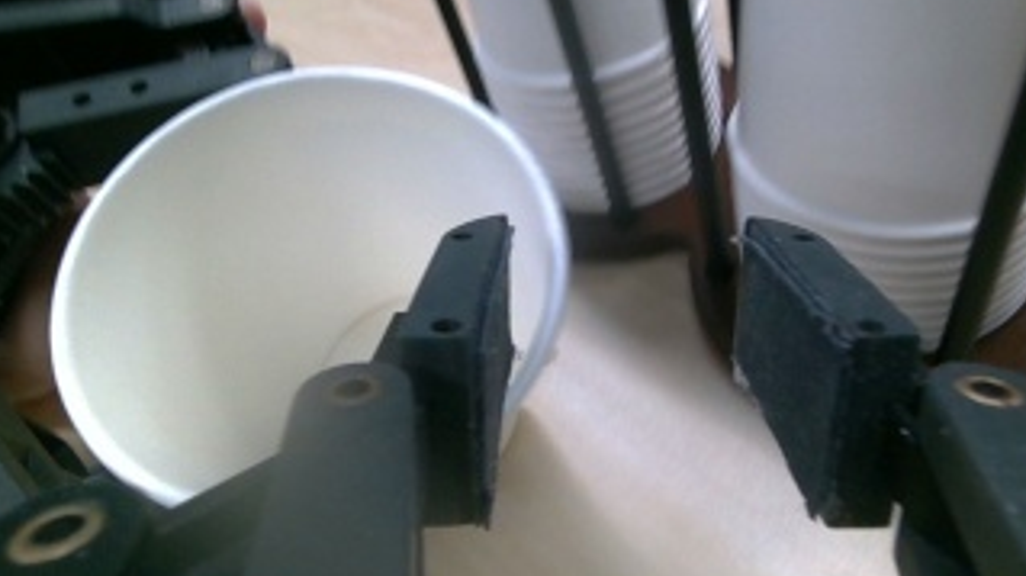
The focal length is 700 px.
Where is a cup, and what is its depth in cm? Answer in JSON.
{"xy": [268, 217], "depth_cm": 13.9}
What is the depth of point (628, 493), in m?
0.175
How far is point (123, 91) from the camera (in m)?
0.131
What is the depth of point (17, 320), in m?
0.130
